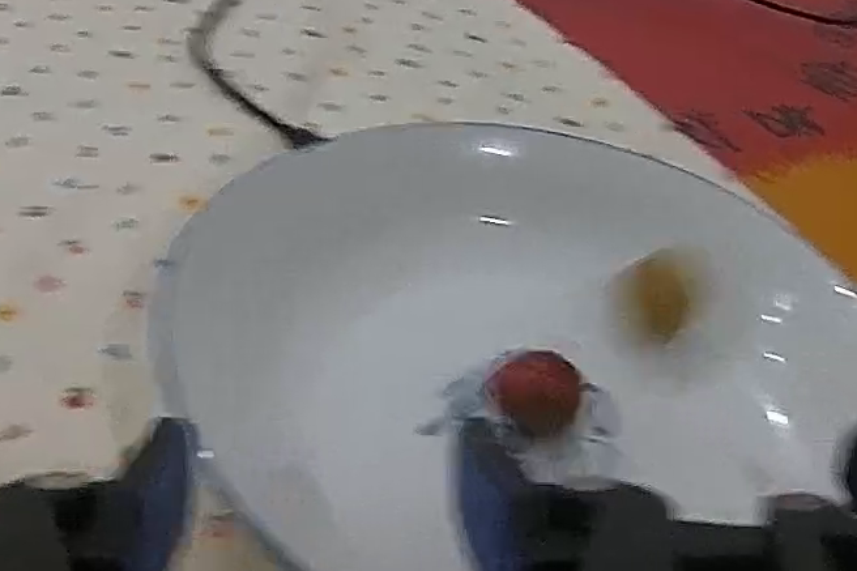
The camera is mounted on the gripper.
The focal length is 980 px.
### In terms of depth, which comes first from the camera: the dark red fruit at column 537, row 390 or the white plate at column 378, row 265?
dark red fruit

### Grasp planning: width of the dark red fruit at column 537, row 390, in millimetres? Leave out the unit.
24

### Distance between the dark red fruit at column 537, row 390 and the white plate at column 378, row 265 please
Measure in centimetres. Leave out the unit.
7.0

